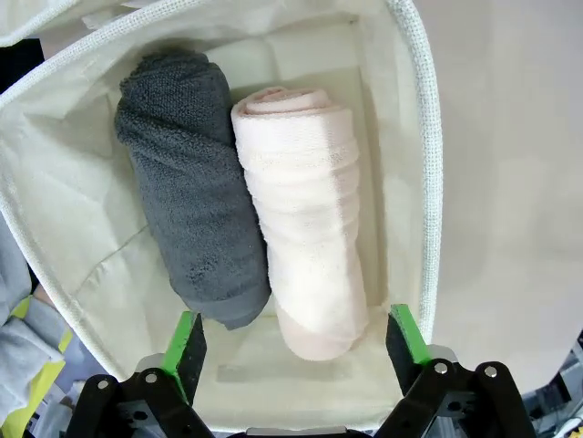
depth to the point at <146, 54>: 17.8 centimeters
depth of the point at <143, 88>: 17.2 centimeters
distance between the point at <325, 80> and the point at <226, 237>: 13.0 centimeters
